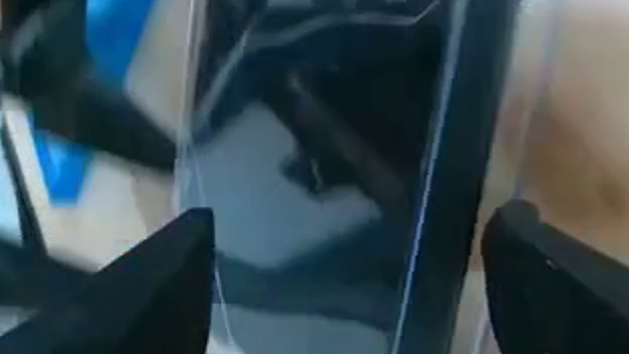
1. closer to camera: the spot at (627, 105) or the spot at (129, 212)?
Comparing how far the spot at (627, 105) and the spot at (129, 212) are from the camera, the nearer is the spot at (627, 105).
2. closer to camera: the spot at (587, 101) or the spot at (41, 282)?
Comparing how far the spot at (587, 101) and the spot at (41, 282) are from the camera, the nearer is the spot at (587, 101).
3. closer to camera: the spot at (185, 318) or the spot at (569, 61)?
Comparing how far the spot at (185, 318) and the spot at (569, 61) are from the camera, the nearer is the spot at (185, 318).
4. I'd like the distance from the camera to the spot at (127, 350).
Seen from the camera, the spot at (127, 350) lies at a depth of 2.5 inches.
5. The spot at (185, 318) to the spot at (127, 350), how far?
The real-world distance between the spot at (185, 318) and the spot at (127, 350) is approximately 0.8 inches.
6. How far is it from the spot at (41, 282) over to the spot at (129, 212)?
The spot at (129, 212) lies at a distance from the spot at (41, 282) of about 5.3 inches.
